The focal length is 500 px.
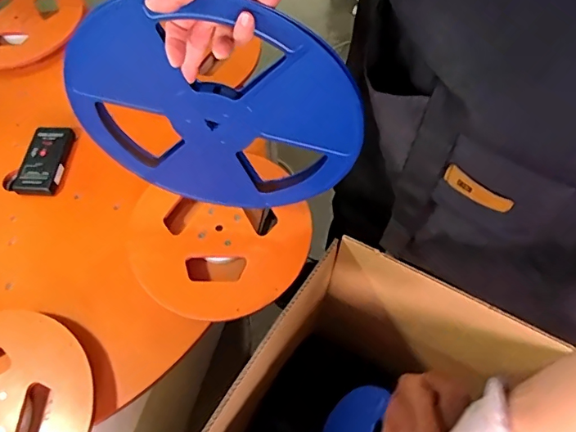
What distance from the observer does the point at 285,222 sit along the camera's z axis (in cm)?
74.0

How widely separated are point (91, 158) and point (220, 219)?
26.3 cm

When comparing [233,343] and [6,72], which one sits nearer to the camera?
[6,72]

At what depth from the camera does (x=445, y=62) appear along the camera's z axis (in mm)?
288

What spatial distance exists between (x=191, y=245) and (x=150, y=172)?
14.5 cm

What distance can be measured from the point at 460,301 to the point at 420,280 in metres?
0.058

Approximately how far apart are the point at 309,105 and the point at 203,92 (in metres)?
0.111

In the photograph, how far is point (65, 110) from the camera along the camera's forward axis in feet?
2.924

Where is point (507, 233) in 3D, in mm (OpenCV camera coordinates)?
(192, 14, 448)

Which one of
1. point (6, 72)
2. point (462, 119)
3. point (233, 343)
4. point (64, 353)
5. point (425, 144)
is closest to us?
point (462, 119)

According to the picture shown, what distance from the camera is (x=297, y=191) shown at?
618 mm

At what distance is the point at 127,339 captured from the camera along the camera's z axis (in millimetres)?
709

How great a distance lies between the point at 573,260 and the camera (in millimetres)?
432

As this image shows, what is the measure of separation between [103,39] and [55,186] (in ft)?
1.374

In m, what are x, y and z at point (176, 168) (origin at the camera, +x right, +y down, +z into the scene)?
(-0.142, -0.062, 0.618)

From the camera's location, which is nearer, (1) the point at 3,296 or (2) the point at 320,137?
(2) the point at 320,137

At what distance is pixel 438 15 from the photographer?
0.275 meters

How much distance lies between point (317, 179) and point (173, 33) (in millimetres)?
243

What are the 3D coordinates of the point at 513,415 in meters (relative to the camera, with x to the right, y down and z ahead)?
(0.172, 0.152, 0.401)

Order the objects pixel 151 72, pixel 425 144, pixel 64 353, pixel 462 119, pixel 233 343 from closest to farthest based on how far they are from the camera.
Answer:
pixel 462 119 → pixel 425 144 → pixel 151 72 → pixel 64 353 → pixel 233 343

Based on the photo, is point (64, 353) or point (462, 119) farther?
point (64, 353)

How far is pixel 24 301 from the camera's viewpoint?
71.8 centimetres

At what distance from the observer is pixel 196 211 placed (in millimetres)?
756
